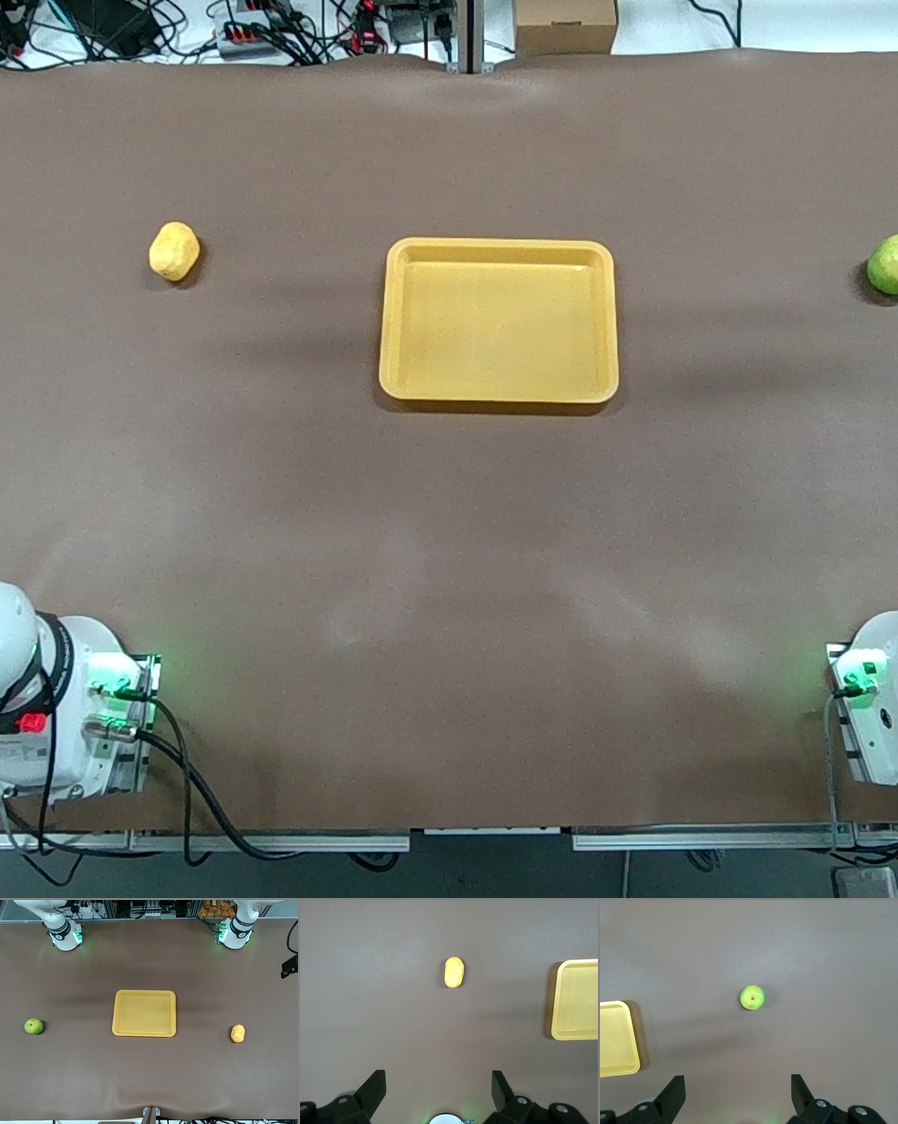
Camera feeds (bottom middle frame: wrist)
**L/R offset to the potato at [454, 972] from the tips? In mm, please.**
Maybe 21 mm to the right.

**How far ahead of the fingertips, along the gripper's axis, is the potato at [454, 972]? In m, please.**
That'd be 0.39 m.

